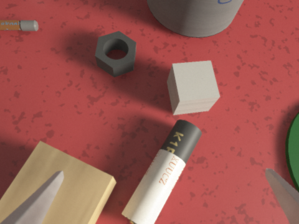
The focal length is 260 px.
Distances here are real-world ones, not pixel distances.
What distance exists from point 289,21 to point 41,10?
200 millimetres

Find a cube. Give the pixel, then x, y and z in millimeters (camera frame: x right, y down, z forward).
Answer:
(192, 87), at (26, -15, 157)

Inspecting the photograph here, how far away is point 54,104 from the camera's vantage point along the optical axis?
174 millimetres

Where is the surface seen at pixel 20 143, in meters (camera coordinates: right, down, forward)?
(-0.079, 0.019, 0.164)

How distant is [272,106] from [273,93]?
1.1 cm

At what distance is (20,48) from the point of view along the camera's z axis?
18.6 cm

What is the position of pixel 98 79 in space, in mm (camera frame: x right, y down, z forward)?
(-35, -22, 182)

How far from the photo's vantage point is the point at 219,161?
0.169 m

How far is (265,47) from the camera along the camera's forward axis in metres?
0.203

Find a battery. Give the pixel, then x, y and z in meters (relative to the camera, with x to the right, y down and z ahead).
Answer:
[163,173], at (0.008, 0.035, 0.145)

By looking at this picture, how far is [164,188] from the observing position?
144 millimetres

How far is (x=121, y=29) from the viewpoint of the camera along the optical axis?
0.649ft

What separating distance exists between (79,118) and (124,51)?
0.058 meters

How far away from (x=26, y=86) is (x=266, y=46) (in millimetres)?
181

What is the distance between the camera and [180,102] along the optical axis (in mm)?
155

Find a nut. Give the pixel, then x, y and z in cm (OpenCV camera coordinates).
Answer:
[113,45], at (-2.6, -4.7, 18.6)

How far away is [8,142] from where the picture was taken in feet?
0.537
